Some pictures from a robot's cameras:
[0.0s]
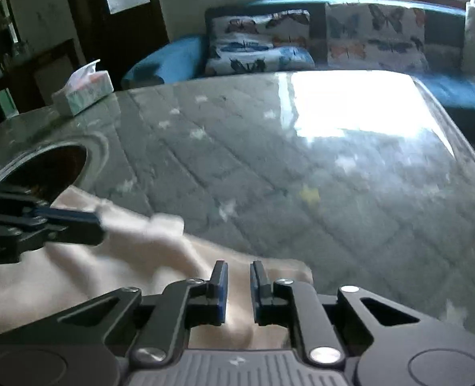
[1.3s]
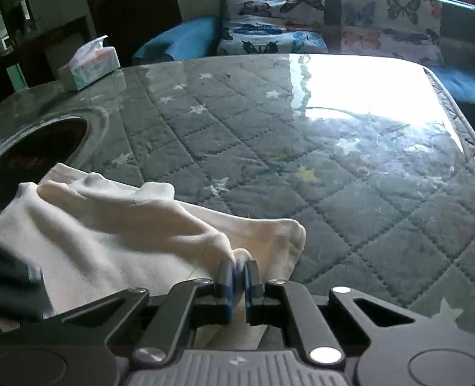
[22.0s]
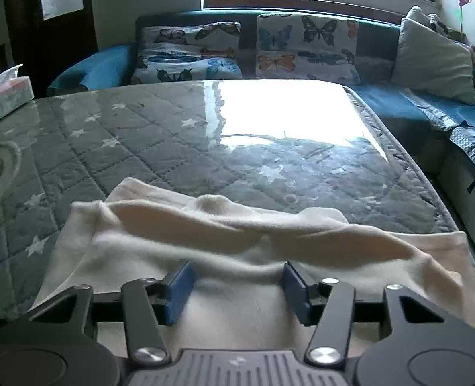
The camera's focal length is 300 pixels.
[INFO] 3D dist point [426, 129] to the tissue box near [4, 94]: 1600mm.
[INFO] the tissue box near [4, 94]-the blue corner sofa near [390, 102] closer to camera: The tissue box.
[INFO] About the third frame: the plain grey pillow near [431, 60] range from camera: 1479mm.
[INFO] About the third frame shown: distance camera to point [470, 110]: 1302mm.
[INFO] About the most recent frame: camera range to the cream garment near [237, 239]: 164mm.
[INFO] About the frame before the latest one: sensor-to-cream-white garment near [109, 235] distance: 184mm.
